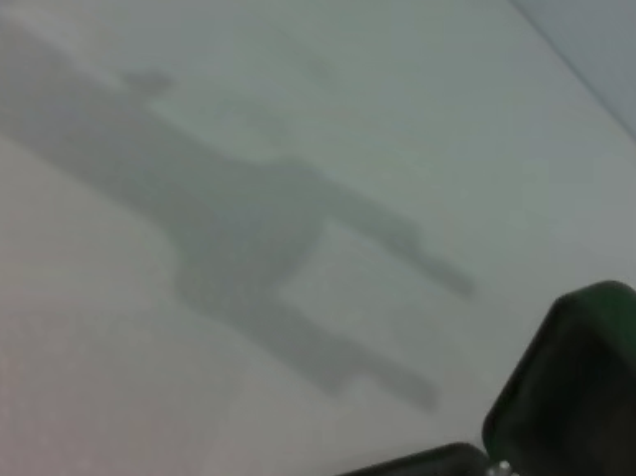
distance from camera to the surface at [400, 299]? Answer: Looks like 32.7 centimeters.
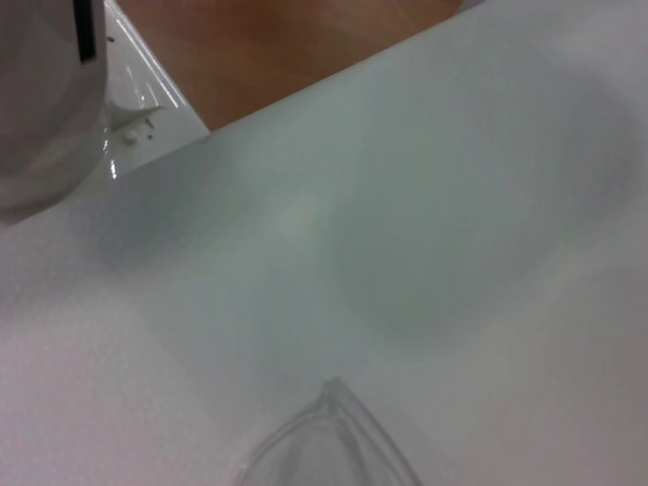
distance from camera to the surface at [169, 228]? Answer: Looks like 22.6 centimeters.
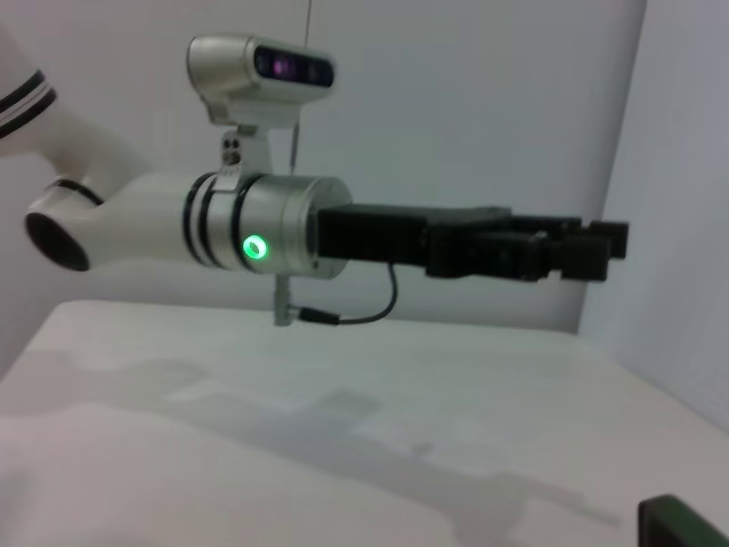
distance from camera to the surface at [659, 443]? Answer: Looks like 58.3 centimeters.
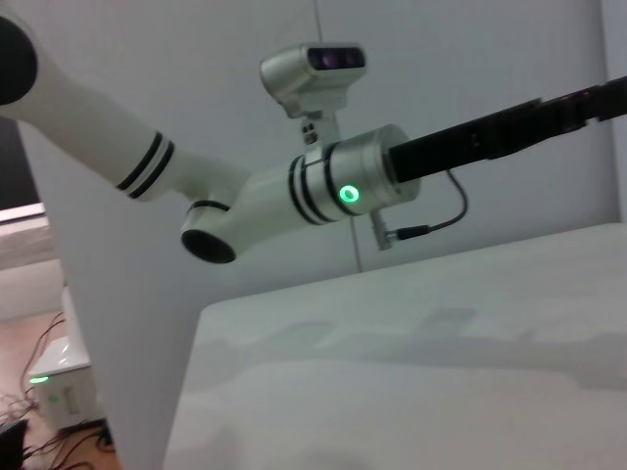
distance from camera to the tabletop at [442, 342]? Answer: Looks like 53.9 centimeters.
